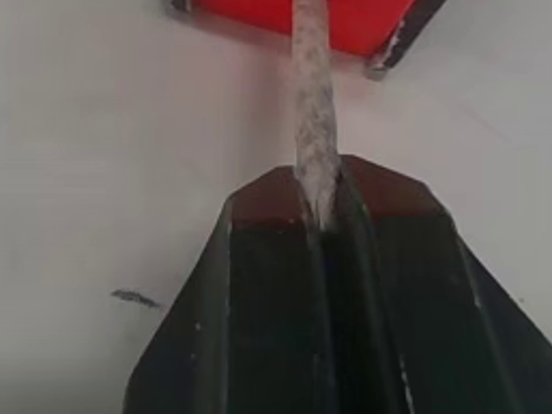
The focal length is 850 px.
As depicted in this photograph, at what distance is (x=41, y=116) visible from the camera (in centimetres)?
11.7

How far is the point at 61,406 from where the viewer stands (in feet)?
0.34

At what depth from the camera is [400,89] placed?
0.13 metres

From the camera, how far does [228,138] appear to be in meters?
0.12

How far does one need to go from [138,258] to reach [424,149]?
46 millimetres

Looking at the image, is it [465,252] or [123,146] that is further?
[123,146]

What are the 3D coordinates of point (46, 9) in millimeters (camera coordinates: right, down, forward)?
(-34, -30, 123)

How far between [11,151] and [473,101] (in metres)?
0.07

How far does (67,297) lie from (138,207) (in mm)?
15

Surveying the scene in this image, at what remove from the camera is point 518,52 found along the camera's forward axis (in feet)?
0.46

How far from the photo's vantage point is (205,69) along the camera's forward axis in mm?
123

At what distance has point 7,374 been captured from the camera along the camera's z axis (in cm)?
10.2

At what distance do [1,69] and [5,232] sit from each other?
0.03m

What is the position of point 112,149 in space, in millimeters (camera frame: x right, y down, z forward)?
(-23, -8, 117)

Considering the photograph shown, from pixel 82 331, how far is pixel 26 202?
0.062ft

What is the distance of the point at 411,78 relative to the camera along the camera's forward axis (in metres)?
0.13

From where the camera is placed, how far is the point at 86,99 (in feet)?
0.39

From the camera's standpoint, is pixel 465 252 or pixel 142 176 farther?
pixel 142 176

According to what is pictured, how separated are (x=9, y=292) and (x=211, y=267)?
0.04 metres

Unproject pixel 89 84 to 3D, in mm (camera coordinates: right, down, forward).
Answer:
(-27, -18, 120)
